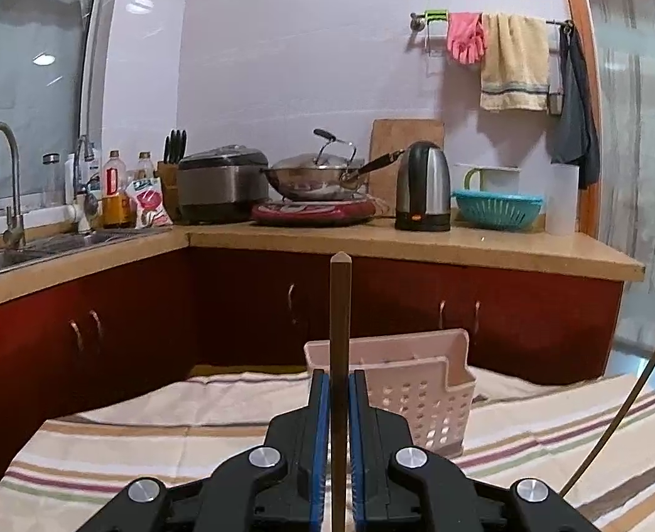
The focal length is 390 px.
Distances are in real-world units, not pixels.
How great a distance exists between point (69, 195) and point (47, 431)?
3.377 feet

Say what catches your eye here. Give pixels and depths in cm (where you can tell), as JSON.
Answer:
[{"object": "pink basket", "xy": [427, 384], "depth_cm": 37.1}, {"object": "striped cloth", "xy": [654, 485]}, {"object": "upright chopstick", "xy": [340, 321], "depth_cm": 10.3}]

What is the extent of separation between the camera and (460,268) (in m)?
0.782

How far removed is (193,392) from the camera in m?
0.585

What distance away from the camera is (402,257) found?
81.6 cm

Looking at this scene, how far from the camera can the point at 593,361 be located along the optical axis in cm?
70.8

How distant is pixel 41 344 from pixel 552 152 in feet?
5.045

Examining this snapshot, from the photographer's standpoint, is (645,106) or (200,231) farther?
(645,106)

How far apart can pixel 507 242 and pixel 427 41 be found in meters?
0.854

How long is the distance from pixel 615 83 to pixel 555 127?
0.521 metres

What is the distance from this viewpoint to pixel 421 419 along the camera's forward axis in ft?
1.255

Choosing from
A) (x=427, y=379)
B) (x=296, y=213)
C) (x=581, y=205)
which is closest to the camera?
(x=427, y=379)

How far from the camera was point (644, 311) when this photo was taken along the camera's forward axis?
1.288 metres

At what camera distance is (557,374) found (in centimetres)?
74.3

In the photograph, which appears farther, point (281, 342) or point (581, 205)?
point (581, 205)

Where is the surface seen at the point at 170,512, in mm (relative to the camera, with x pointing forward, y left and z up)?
(56, 29, -44)

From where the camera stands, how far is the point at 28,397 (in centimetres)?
55.6

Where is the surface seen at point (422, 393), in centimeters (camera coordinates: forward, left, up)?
(37.7, -9.8, -13.1)
